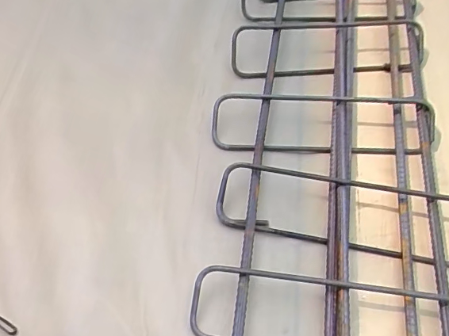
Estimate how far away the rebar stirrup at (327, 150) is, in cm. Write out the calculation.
Edge pixels: (212, 121), (435, 126)
Physical size ≈ 30.9 cm
Size in pixels = √((435 - 212)² + (126 - 121)²) = 223 px
Focal length ≈ 440 px
Distance from the camera = focal length · physical size / size in pixels = 440 · 30.9 / 223 = 61.0 cm
